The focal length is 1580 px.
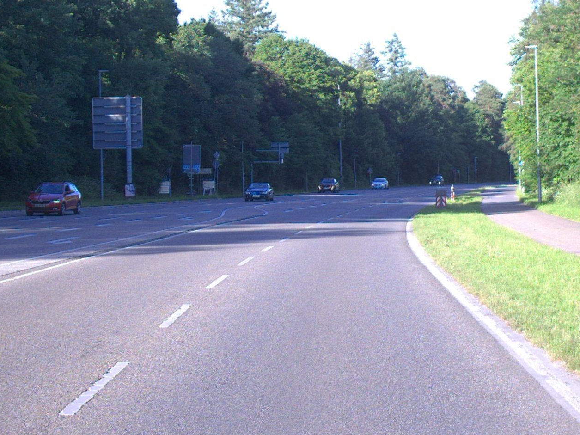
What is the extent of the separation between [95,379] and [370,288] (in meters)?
10.4

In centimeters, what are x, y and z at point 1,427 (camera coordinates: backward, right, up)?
(-980, -177, -128)

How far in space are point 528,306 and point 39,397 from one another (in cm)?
843

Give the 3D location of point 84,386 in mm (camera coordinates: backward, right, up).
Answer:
(-11605, -1496, -1219)

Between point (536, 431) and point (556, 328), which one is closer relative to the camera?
point (536, 431)

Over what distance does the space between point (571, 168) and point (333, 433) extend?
70.8 metres

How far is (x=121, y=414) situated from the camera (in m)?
10.2

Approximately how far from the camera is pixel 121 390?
37.6ft

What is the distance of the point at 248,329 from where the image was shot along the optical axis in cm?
1597

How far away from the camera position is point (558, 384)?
1198 centimetres

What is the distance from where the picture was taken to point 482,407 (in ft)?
35.1

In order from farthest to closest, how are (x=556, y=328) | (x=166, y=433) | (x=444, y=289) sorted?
(x=444, y=289)
(x=556, y=328)
(x=166, y=433)

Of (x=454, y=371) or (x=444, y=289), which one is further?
(x=444, y=289)

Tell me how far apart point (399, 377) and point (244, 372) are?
4.03 ft

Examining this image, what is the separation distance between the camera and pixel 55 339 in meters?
15.0

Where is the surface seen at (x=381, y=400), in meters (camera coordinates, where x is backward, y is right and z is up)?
(-10.96, 0.63, -1.26)

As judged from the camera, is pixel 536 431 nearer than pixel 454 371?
Yes

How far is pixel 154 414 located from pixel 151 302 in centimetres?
935

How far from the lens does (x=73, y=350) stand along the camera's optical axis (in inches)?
553

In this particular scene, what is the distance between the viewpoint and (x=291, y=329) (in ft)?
52.2

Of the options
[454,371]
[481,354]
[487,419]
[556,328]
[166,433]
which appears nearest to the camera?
[166,433]

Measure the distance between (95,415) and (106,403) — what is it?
610 mm

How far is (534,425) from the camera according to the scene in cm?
1001
